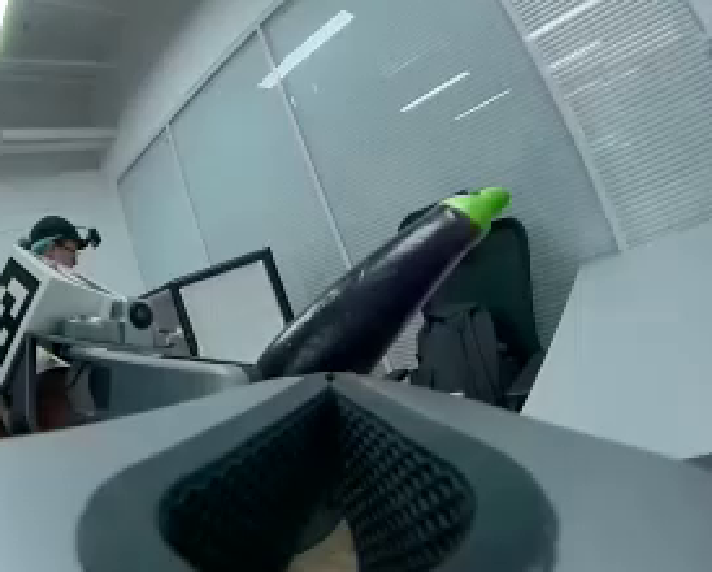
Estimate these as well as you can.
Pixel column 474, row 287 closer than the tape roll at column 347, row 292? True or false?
Not in this picture

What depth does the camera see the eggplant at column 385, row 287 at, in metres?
0.16 metres

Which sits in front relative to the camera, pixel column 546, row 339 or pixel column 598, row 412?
Pixel column 598, row 412

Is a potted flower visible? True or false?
False

